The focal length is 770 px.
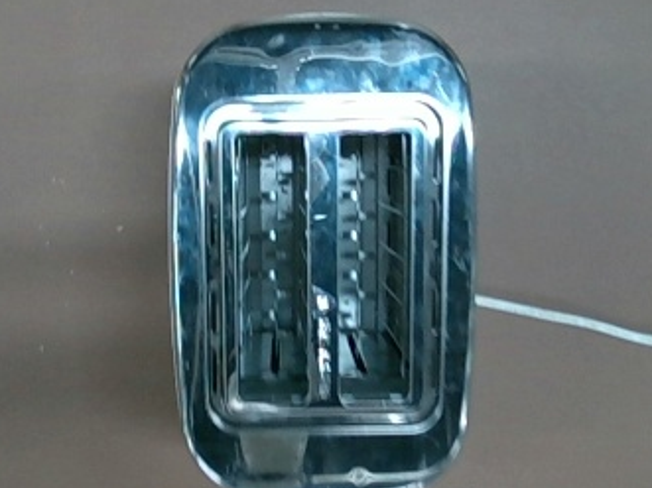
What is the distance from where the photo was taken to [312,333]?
395 millimetres

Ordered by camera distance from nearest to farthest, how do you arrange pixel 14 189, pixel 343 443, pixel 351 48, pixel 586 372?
pixel 351 48, pixel 343 443, pixel 14 189, pixel 586 372

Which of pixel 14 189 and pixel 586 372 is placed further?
pixel 586 372

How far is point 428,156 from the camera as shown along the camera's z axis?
385 mm

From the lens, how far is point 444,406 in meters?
0.40

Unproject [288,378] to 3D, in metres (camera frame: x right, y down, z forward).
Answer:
(-0.021, 0.073, 0.418)

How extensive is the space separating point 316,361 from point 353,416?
0.112 ft

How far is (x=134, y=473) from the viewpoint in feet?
1.90

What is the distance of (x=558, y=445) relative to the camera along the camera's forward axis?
59.4 cm

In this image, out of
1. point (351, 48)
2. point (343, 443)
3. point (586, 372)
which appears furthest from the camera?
point (586, 372)

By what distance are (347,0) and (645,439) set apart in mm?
397

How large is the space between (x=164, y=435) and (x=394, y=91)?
339 mm

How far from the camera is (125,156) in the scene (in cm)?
54.8

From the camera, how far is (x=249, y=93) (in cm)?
36.9

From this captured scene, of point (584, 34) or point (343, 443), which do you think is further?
point (584, 34)

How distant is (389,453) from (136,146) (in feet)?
0.95

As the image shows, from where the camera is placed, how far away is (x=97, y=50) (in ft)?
1.76

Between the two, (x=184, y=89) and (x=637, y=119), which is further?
(x=637, y=119)

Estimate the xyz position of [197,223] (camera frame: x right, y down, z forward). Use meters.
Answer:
(-0.065, -0.011, 0.383)

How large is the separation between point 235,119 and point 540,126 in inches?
10.87

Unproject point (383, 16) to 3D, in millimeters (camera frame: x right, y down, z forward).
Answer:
(40, -163, 546)

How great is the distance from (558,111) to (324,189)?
254mm

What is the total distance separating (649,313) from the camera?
1.917ft
